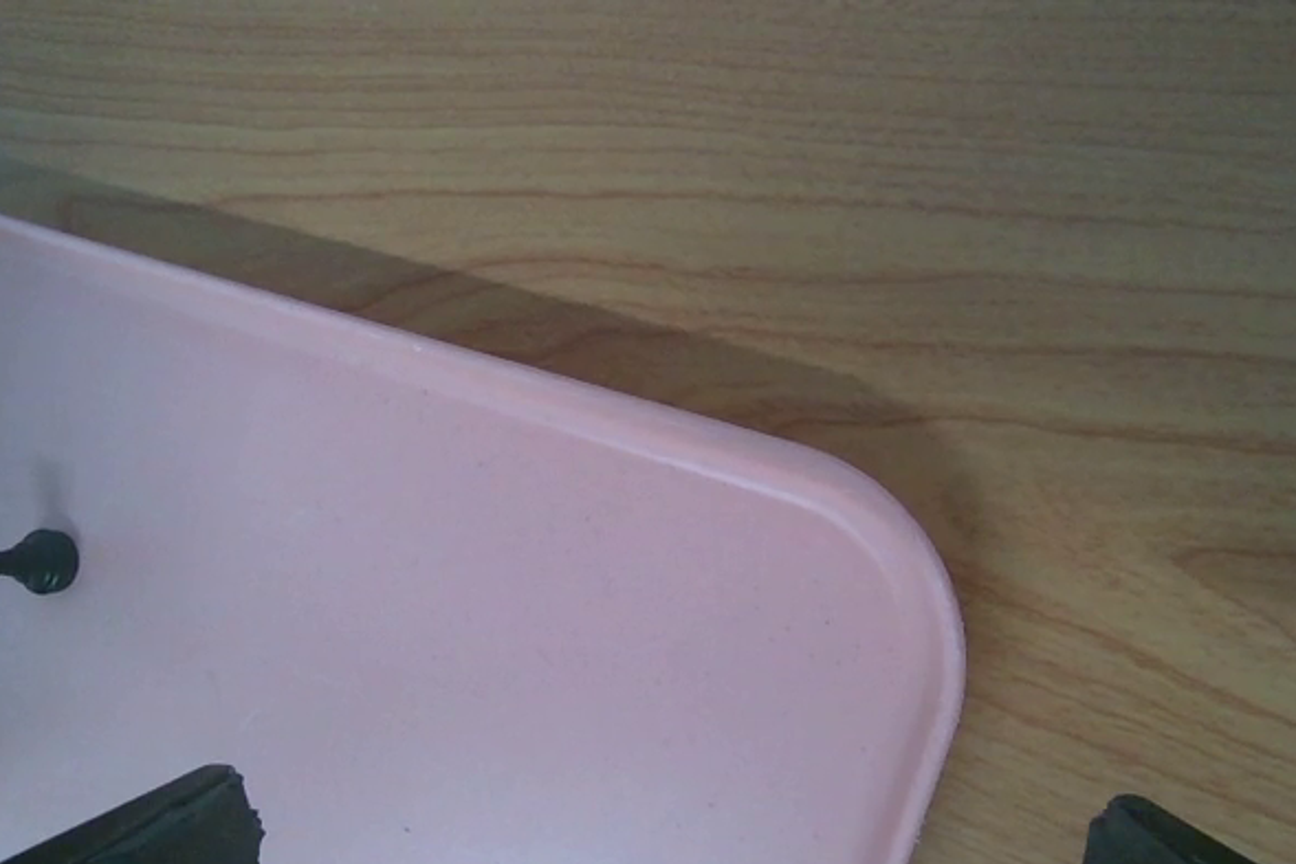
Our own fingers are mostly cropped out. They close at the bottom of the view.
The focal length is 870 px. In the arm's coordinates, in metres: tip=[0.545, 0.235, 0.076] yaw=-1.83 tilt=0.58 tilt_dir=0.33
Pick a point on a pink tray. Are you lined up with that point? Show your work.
Pink tray: at (575, 676)
Going straight down, the gripper lands at: (791, 728)
Offset right in the image: about -0.042 m
Offset up in the image: about 0.007 m
Image right, in the arm's axes = (cos(yaw), sin(yaw)) = (cos(-1.83), sin(-1.83)) = (-0.256, -0.967)
Image up, in the arm's axes = (-sin(yaw), cos(yaw)) = (0.967, -0.256)
Move = offset right * image right + offset up * image up = -0.042 * (-0.256, -0.967) + 0.007 * (0.967, -0.256) = (0.018, 0.039) m
Goal = tip + move = (0.545, 0.235) + (0.018, 0.039) = (0.563, 0.274) m
Distance to move = sqrt(0.018^2 + 0.039^2) = 0.043 m
Lined up (within 0.02 m)? 0.043 >= 0.02, so no
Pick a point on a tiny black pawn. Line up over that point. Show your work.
Tiny black pawn: at (42, 561)
Going straight down, the gripper lands at: (791, 728)
Offset right in the image: about -0.176 m
Offset up in the image: about 0.027 m
Image right, in the arm's axes = (cos(yaw), sin(yaw)) = (cos(-1.83), sin(-1.83)) = (-0.256, -0.967)
Image up, in the arm's axes = (-sin(yaw), cos(yaw)) = (0.967, -0.256)
Move = offset right * image right + offset up * image up = -0.176 * (-0.256, -0.967) + 0.027 * (0.967, -0.256) = (0.071, 0.163) m
Goal = tip + move = (0.545, 0.235) + (0.071, 0.163) = (0.616, 0.398) m
Distance to move = sqrt(0.071^2 + 0.163^2) = 0.178 m
Lined up before moving (within 0.02 m)? 0.178 >= 0.02, so no
